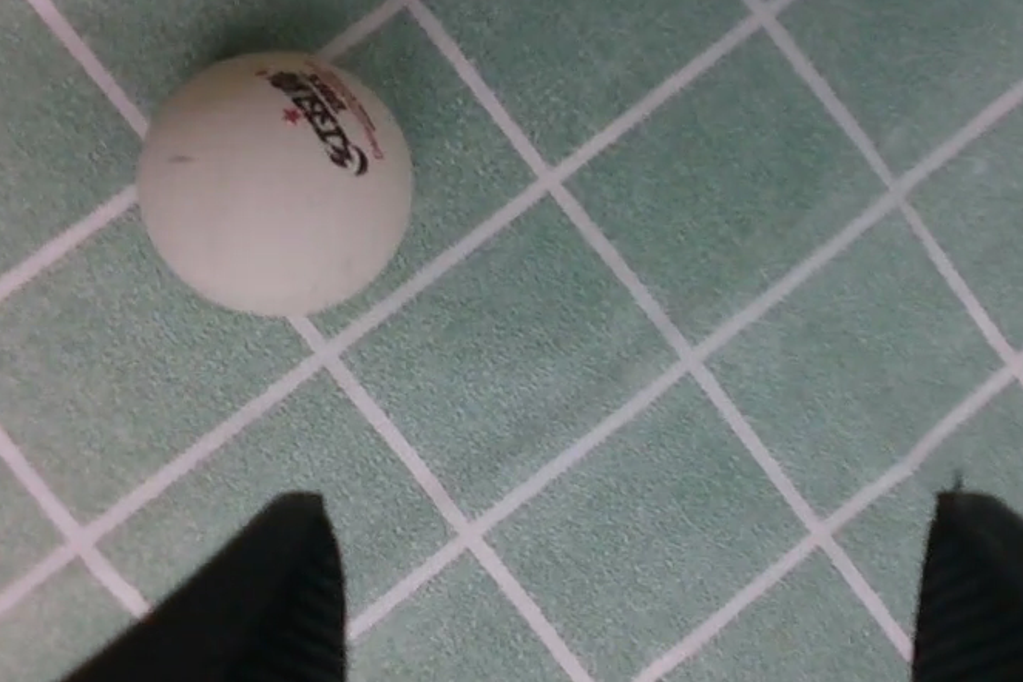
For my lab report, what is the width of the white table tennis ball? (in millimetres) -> ~39 millimetres.
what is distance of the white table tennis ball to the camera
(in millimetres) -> ~192 millimetres.
